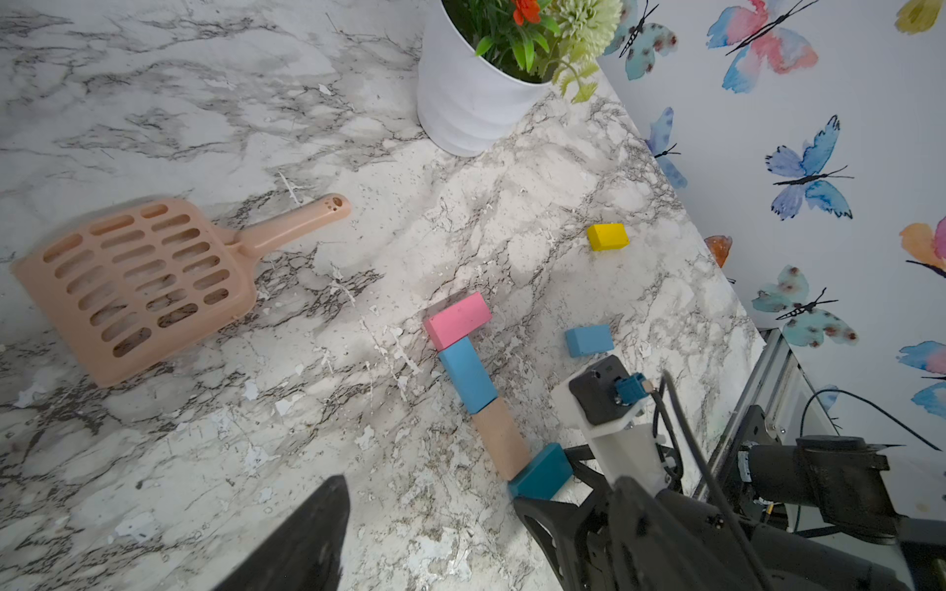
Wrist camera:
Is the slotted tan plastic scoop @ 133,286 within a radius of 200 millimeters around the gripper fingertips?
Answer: no
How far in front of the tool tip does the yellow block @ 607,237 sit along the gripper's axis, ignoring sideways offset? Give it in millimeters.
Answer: 369 millimeters
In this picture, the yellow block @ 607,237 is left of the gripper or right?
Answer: right
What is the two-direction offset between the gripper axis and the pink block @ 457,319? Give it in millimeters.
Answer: 17 millimeters left, 62 millimeters down
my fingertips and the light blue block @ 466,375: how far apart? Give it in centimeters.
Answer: 19.5 centimeters
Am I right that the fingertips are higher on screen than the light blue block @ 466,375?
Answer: no
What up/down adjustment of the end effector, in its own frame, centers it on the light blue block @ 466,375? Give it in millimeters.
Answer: 97 millimeters down
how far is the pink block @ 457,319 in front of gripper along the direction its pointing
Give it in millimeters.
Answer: 200 millimeters
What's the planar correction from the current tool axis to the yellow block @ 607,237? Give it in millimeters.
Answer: 174 millimeters right, 41 millimeters down
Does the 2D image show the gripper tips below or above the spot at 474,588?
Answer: above
